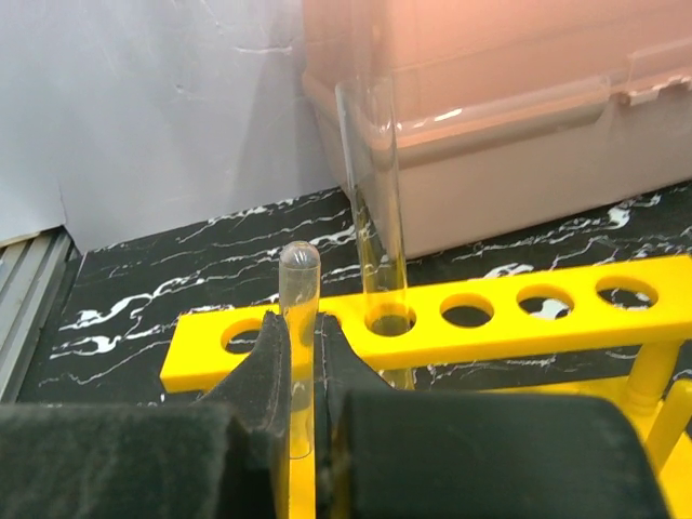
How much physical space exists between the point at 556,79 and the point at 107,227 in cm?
46.8

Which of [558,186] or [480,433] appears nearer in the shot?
[480,433]

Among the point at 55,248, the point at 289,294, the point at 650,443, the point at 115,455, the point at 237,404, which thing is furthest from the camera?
the point at 55,248

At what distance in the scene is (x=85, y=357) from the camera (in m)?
0.337

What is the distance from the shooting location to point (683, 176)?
415 millimetres

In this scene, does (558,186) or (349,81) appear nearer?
(349,81)

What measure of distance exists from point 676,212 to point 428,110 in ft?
0.781

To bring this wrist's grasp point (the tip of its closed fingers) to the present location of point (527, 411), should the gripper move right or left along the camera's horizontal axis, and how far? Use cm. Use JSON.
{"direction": "right", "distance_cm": 3.2}

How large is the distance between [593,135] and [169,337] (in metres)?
0.345

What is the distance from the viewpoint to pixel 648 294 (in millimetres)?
198

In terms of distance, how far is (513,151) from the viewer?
336mm

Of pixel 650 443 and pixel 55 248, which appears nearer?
pixel 650 443

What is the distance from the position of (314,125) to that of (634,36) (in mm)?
305

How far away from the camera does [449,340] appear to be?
18.7 centimetres

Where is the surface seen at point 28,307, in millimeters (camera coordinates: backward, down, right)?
(-405, 44, -290)

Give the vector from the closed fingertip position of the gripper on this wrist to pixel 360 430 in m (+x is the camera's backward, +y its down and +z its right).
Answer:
(0.114, -0.007, 0.020)

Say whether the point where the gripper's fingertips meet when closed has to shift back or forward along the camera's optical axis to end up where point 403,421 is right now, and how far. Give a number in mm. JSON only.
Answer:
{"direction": "back", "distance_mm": 115}

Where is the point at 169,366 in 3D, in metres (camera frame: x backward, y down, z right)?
(-0.193, 0.045, -0.075)

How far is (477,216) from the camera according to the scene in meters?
0.365

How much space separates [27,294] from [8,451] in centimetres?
48.3

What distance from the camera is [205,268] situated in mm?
415

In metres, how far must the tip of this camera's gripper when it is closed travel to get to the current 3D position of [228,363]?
0.057

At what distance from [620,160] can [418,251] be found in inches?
6.70

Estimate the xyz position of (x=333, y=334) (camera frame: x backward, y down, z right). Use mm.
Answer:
(-121, 19, -3)

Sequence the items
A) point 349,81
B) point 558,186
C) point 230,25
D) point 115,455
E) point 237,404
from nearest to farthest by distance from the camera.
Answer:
point 115,455 → point 237,404 → point 349,81 → point 558,186 → point 230,25

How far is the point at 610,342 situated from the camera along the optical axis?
183 millimetres

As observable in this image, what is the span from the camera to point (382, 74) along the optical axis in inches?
11.87
